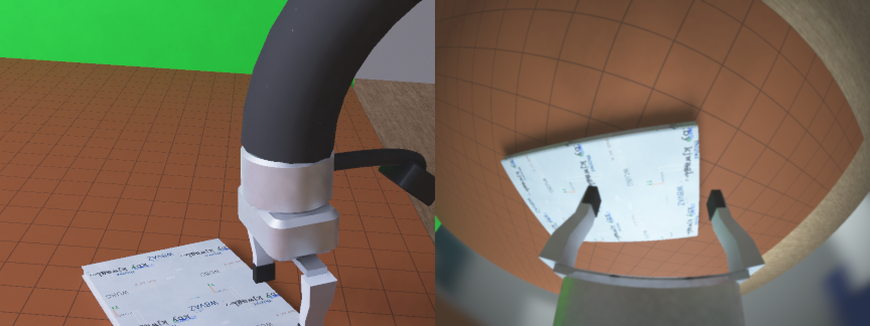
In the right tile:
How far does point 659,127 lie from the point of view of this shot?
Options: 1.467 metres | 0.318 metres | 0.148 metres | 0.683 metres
0.148 metres
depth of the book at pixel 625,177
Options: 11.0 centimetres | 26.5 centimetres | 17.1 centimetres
17.1 centimetres
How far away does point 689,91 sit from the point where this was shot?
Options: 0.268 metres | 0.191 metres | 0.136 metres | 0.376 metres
0.136 metres
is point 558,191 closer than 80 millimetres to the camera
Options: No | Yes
No
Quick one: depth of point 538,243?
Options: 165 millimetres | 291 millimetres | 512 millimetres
291 millimetres
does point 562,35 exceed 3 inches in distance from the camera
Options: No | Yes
Yes
